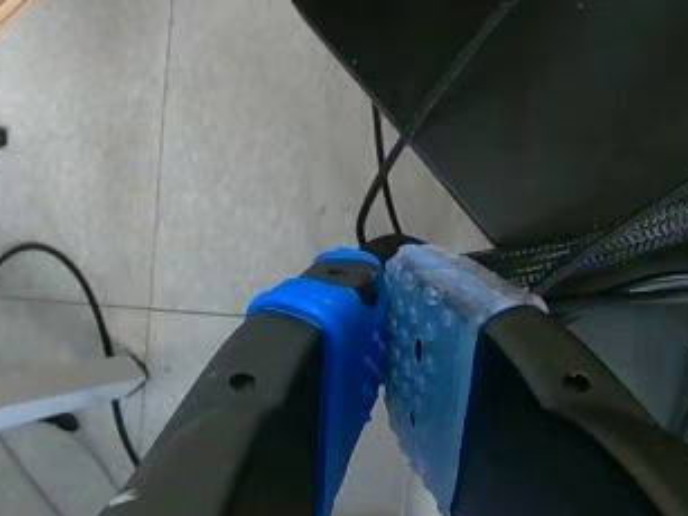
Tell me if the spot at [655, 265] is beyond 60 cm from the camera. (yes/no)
no
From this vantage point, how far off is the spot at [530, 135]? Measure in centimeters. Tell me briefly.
In camera coordinates, the spot at [530, 135] has a depth of 35.1 cm.
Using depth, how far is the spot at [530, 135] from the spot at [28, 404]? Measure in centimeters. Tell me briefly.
The spot at [28, 404] lies at a distance from the spot at [530, 135] of about 48.1 cm.
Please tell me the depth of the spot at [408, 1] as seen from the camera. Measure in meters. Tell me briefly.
The estimated depth of the spot at [408, 1] from the camera is 0.360 m.
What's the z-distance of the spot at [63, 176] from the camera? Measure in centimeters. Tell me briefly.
Relative to the camera, the spot at [63, 176] sits at a depth of 96.4 cm.
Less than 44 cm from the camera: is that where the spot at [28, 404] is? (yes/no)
no
